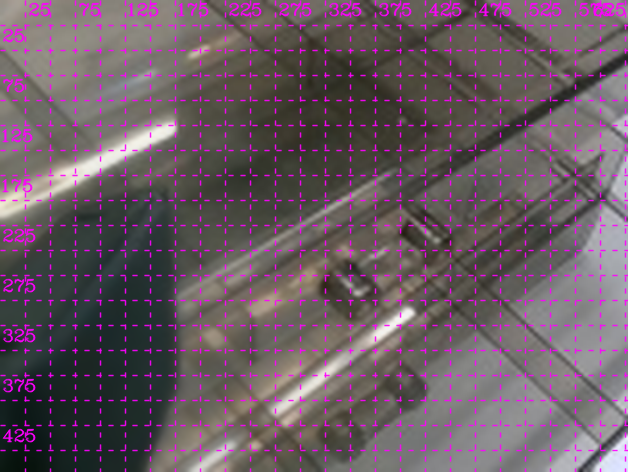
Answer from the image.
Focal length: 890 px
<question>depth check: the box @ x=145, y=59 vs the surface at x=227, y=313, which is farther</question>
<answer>Farther: the box @ x=145, y=59</answer>
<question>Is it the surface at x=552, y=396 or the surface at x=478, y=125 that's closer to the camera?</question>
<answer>The surface at x=478, y=125 is nearer the lens.</answer>
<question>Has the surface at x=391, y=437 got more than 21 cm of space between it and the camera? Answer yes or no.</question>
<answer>yes</answer>
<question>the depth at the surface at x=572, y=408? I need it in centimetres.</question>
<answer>I'd estimate 27.2 cm.</answer>
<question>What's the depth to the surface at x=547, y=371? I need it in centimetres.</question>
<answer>I'd estimate 28.0 cm.</answer>
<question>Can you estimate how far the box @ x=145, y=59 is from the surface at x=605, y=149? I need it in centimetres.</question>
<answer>About 14.0 cm.</answer>
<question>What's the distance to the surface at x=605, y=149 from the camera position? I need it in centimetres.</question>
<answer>It's 27.1 cm away.</answer>
